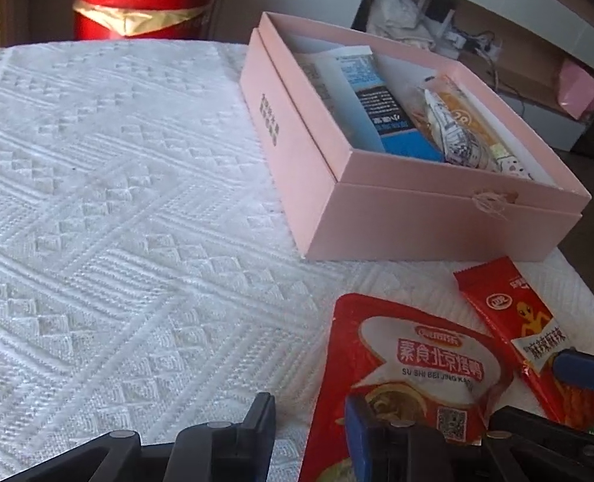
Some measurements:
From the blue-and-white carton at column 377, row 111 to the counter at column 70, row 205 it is 19.2 cm.
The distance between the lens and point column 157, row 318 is 18.1 cm.
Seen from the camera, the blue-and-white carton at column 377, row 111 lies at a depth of 27.5 cm.
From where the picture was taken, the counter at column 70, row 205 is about 21.2 cm away.
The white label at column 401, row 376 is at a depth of 16.6 cm.
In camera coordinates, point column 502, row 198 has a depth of 22.2 cm.
